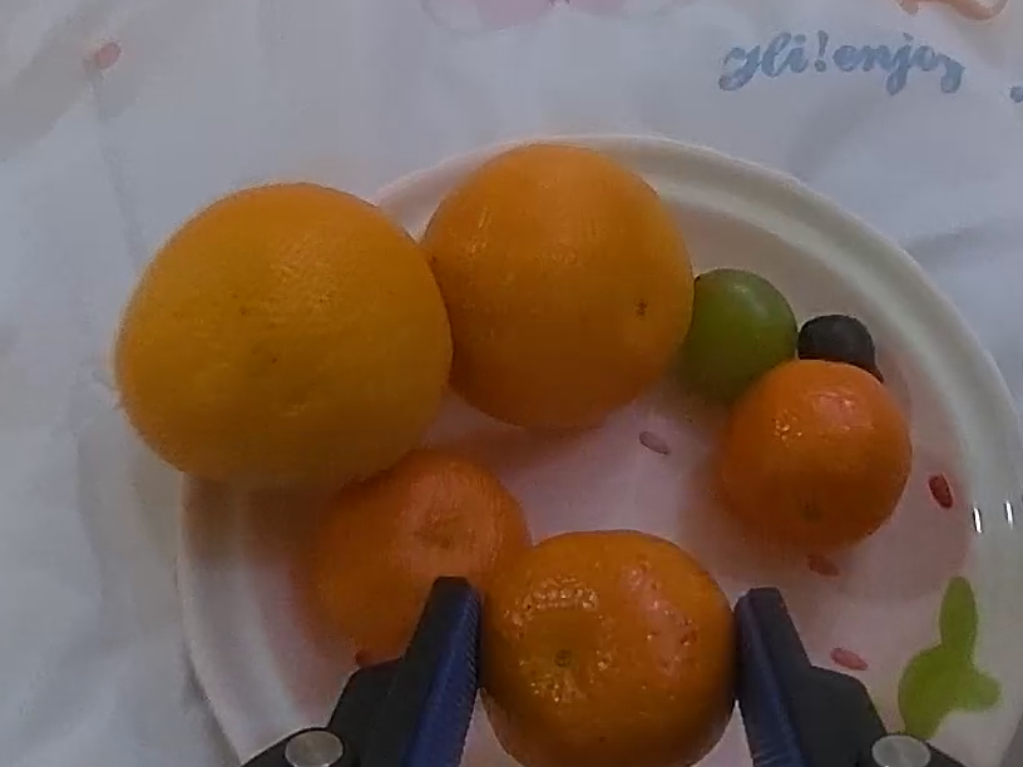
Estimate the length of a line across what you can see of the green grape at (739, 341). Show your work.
True span ≈ 3.3 cm
Opposite edges: (726, 404), (754, 273)
Span in the image = √((754 − 726)² + (404 − 273)²) = 134 px
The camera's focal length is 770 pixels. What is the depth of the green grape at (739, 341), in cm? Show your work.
Distance from the camera = focal length × true span ÷ span in the image = 770 × 3.3 ÷ 134 = 19.0 cm
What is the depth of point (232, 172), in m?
0.180
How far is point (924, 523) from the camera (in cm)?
18.4
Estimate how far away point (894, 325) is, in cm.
19.6
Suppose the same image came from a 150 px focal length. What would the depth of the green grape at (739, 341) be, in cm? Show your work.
Distance from the camera = focal length × true span ÷ span in the image = 150 × 3.3 ÷ 134 = 3.7 cm
